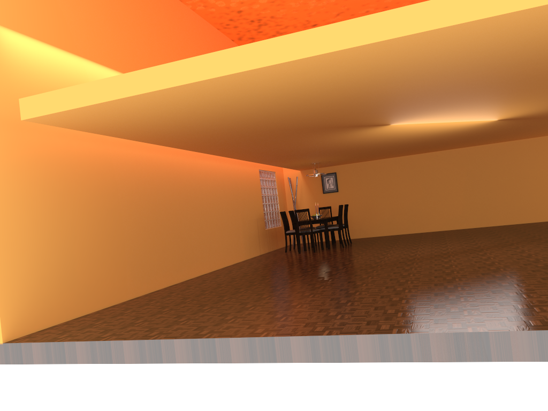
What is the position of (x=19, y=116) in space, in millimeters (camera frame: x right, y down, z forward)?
(-2236, -783, 4171)

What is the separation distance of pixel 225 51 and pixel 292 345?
194 centimetres

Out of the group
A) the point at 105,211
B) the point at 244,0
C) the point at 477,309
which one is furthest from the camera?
the point at 244,0

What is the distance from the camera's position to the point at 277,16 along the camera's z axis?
831 centimetres

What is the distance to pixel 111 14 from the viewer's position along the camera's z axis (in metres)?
5.61

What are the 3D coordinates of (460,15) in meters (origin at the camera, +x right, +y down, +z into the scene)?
(1.04, -1.05, 2.64)

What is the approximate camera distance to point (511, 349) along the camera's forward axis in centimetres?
259

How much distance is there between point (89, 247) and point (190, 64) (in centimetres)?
250

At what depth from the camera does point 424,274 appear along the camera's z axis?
4798 mm

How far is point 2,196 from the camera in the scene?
3.92 metres

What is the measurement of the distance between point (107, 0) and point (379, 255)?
16.0 ft

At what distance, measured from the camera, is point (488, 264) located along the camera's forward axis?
4.99m

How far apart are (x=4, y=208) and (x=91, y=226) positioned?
1.05m

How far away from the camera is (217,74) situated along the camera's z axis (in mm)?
3120

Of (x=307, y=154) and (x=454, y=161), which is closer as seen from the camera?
(x=307, y=154)

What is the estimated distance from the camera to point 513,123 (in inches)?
280

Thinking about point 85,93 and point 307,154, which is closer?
point 85,93

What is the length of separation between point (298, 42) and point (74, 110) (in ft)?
5.83

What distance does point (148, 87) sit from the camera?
10.8 feet

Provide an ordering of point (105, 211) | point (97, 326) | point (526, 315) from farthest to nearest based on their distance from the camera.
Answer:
point (105, 211), point (97, 326), point (526, 315)

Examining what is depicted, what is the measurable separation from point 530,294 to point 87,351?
3.25m

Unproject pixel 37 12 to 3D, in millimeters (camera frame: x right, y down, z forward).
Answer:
(-2245, -1838, 4510)

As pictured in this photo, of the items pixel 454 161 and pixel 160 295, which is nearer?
pixel 160 295
